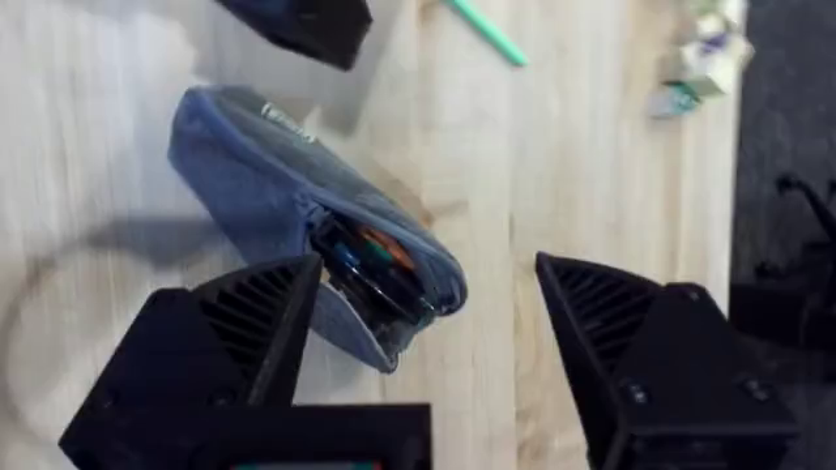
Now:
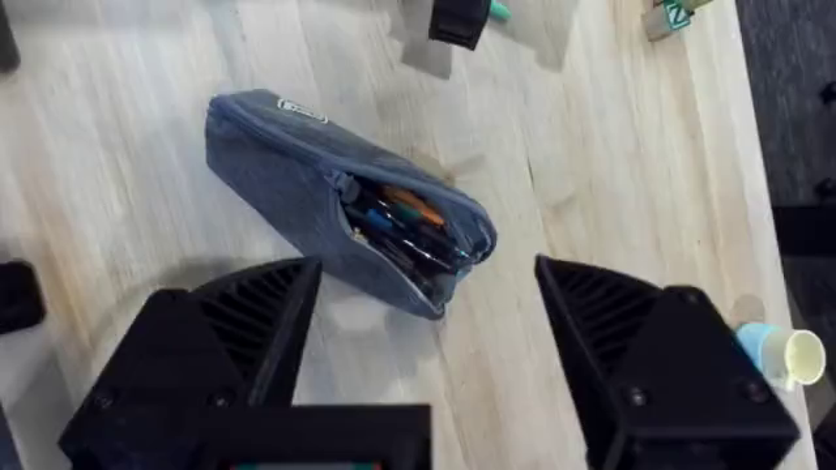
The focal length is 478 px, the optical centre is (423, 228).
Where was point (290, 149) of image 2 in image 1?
[266, 168]
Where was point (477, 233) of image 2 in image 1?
[447, 286]
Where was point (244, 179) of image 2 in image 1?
[207, 184]
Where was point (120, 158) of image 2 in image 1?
[67, 130]
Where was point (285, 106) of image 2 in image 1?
[269, 114]
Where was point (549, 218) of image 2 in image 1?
[520, 276]
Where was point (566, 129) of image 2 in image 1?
[554, 189]
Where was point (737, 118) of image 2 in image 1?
[716, 208]
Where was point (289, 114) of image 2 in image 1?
[272, 125]
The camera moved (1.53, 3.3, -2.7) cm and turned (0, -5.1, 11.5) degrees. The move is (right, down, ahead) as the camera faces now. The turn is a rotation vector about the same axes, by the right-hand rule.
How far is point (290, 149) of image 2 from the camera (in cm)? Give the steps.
In image 1: (266, 168)
Lens distortion: small
Corrected for the turn = (266, 168) rotated by (0, 5.1, -11.5) degrees = (303, 197)
Disparity in y = 197 − 149 = 48 px
Pixels from centre = 197 − 228 = -31 px
Depth = (focal length × move down − pixels from centre × move ahead) ÷ disparity = (478 × 3.3 − (-31) × (-2.7)) ÷ 48 = (1577.4 − 83.7) ÷ 48 = 1493.7 ÷ 48 = 31.1 cm
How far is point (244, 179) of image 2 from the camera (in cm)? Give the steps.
In image 1: (207, 184)
Lens distortion: small
Corrected for the turn = (207, 184) rotated by (0, 5.1, -11.5) degrees = (252, 224)
Disparity in y = 224 − 179 = 45 px
Pixels from centre = 224 − 228 = -4 px
Depth = (focal length × move down − pixels from centre × move ahead) ÷ disparity = (478 × 3.3 − (-4) × (-2.7)) ÷ 45 = (1577.4 − 10.8) ÷ 45 = 1566.6 ÷ 45 = 34.8 cm
